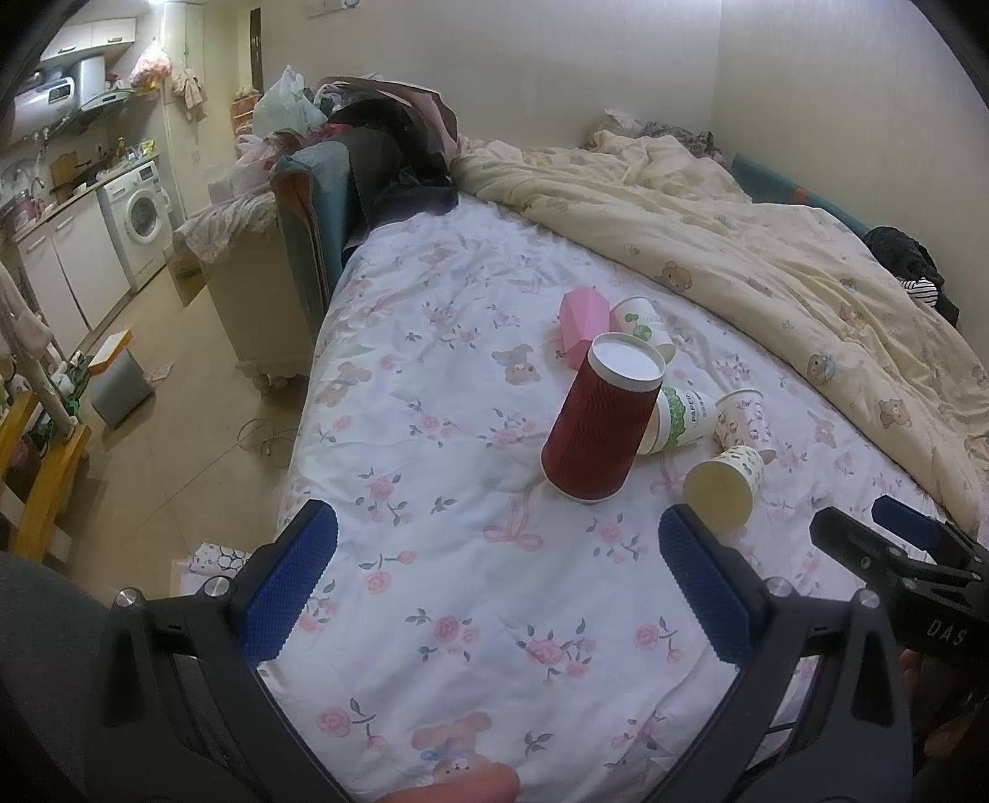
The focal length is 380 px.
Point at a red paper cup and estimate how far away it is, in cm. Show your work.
Location: (595, 436)
Edge pixels: (565, 400), (642, 435)
Size in the image = √((642 − 565)² + (435 − 400)²) = 85 px
True size ≈ 6.6 cm
Depth = focal length × true size / size in the image = 380 × 6.6 / 85 = 29.5 cm
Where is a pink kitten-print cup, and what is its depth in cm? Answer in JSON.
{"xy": [743, 422], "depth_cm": 32.8}
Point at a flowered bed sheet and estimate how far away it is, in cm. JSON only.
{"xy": [482, 617], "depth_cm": 23.4}
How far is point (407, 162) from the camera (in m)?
0.98
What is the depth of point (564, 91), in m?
1.21
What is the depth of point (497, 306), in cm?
51.2
